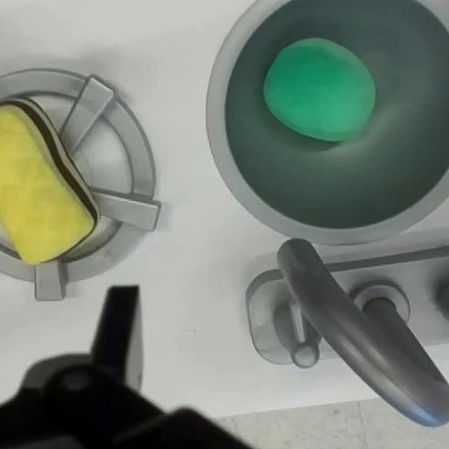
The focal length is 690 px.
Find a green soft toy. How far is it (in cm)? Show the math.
Pixel: (320, 91)
Endpoints: (271, 65), (371, 115)
Size in pixels = √((371 - 271)² + (115 - 65)²) = 112 px
Physical size ≈ 6.7 cm
Depth = focal length × physical size / size in pixels = 690 × 6.7 / 112 = 41.3 cm
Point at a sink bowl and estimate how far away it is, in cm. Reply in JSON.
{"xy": [417, 152], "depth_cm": 41.7}
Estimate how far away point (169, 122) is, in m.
0.418
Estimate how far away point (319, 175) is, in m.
0.427
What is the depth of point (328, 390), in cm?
45.8
